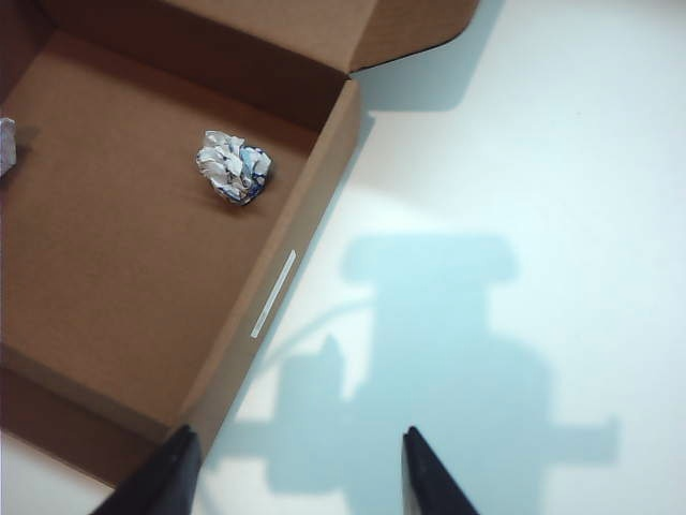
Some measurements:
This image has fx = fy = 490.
How distant is the cardboard box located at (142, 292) from the gripper fingertips?
A: 558 millimetres B: 270 millimetres C: 389 millimetres D: 188 millimetres
D
